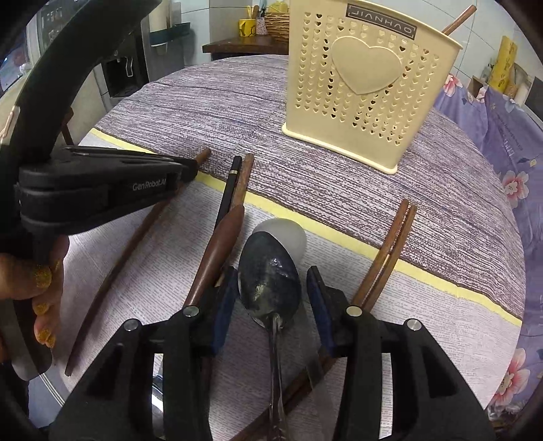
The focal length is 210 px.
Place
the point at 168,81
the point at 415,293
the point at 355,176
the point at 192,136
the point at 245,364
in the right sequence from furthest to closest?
the point at 168,81 → the point at 192,136 → the point at 355,176 → the point at 415,293 → the point at 245,364

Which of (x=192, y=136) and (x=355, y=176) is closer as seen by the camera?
(x=355, y=176)

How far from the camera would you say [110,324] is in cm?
9.8

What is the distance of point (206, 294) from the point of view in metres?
0.091

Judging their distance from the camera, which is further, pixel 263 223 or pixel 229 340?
pixel 263 223

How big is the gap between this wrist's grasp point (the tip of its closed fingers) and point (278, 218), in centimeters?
4.3

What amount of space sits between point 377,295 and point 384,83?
0.519 feet

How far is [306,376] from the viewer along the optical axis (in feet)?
0.304

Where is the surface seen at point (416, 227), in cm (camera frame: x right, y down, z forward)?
(13.0, 0.8, 15.4)

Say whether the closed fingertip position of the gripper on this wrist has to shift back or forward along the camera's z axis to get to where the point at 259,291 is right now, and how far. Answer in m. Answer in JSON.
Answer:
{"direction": "back", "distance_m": 0.024}

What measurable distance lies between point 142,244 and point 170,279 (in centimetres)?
3.8

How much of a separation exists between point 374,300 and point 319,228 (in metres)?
0.065

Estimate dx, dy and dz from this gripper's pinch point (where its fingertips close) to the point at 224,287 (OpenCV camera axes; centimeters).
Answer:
(-2.5, -0.3, -3.2)

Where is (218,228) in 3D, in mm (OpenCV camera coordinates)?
(-34, 6, 131)

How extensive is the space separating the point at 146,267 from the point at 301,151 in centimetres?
17.0

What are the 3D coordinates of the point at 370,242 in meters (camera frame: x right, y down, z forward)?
(0.075, 0.017, 0.144)

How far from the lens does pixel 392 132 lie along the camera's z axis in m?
0.156

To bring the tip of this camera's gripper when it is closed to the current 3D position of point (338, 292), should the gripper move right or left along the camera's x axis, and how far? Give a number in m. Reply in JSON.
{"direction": "right", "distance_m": 0.032}

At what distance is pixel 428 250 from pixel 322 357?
12.5 centimetres

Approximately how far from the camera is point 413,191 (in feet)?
0.582

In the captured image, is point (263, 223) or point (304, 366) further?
point (263, 223)

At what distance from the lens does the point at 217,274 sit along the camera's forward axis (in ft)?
0.391

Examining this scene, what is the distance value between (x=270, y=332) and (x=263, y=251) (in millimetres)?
46

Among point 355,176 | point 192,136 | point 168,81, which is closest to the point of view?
point 355,176

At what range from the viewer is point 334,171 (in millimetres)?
183

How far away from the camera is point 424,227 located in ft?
0.506

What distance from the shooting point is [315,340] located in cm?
10.6
